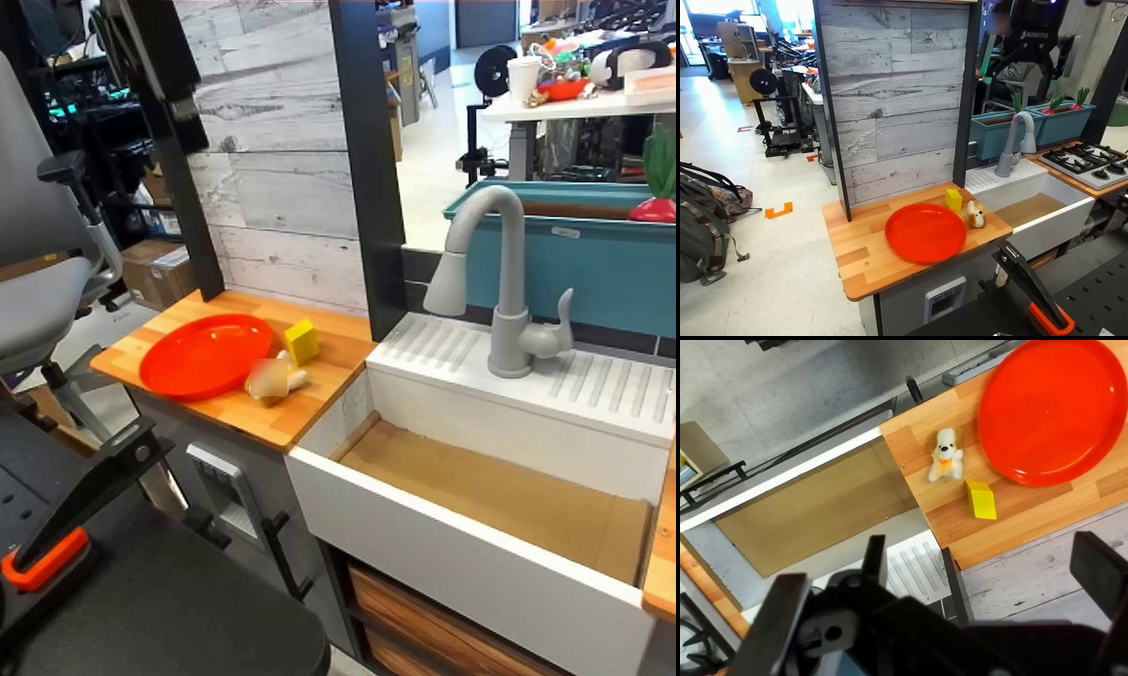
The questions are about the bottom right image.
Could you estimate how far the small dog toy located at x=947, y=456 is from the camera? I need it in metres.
Depth: 0.413 metres.
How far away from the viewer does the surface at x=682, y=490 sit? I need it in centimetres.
Close to 97.3 centimetres.
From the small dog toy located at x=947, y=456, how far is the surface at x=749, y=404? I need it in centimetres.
80.1 centimetres
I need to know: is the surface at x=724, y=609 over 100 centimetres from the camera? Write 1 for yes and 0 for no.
0
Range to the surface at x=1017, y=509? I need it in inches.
Roughly 17.9 inches from the viewpoint.
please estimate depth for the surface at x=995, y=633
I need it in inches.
Maybe 3.6 inches.
